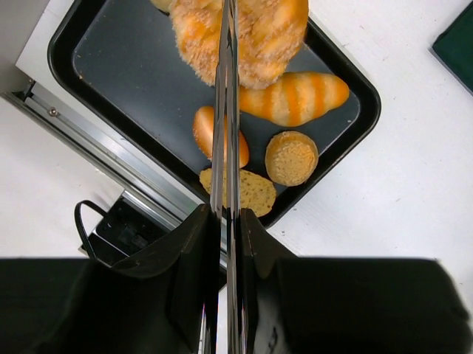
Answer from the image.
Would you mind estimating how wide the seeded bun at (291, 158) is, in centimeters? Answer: 6.2 centimeters.
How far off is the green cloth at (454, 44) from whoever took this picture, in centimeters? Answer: 32.1 centimeters.
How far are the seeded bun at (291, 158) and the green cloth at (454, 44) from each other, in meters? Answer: 0.220 meters.
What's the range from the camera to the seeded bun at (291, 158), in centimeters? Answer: 34.0 centimeters.
